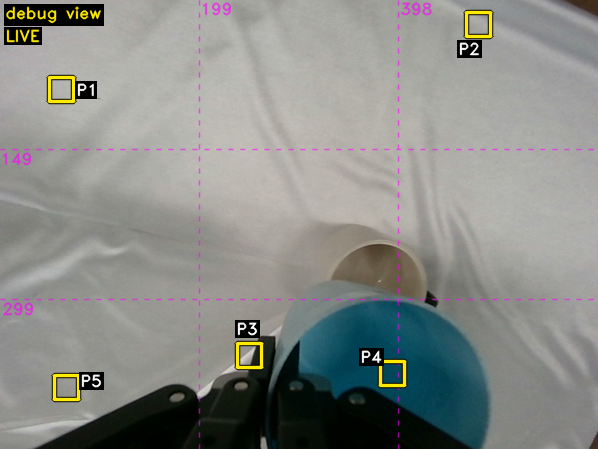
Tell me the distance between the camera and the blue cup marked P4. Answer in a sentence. Along the camera's viewing axis, the blue cup marked P4 is 7.4 inches out.
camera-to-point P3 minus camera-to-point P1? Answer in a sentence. Seen from the camera, point P3 lies further off than point P1 by about 2.8 inches.
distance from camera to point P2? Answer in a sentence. From the lens, point P2 is about 14.6 inches away.
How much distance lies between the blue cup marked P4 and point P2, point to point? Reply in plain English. Straight-line distance, the blue cup marked P4 to point P2: 14.2 inches.
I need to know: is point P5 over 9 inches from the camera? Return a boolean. True
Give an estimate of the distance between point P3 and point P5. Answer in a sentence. The distance separating point P3 and point P5 is roughly 8.1 inches.
